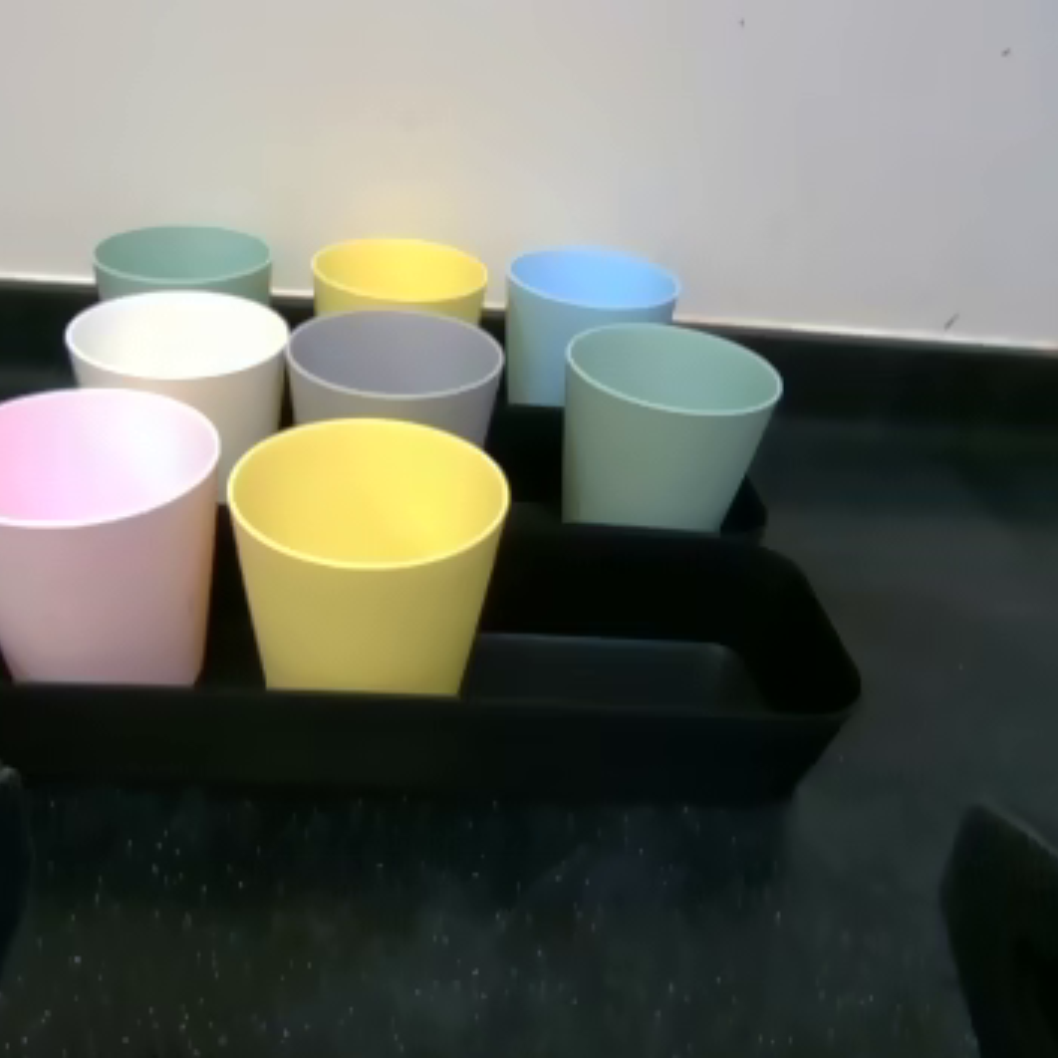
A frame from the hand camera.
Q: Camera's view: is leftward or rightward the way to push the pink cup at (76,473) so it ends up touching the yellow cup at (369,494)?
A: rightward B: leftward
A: A
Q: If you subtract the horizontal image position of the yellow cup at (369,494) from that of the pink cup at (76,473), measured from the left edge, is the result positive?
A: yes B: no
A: B
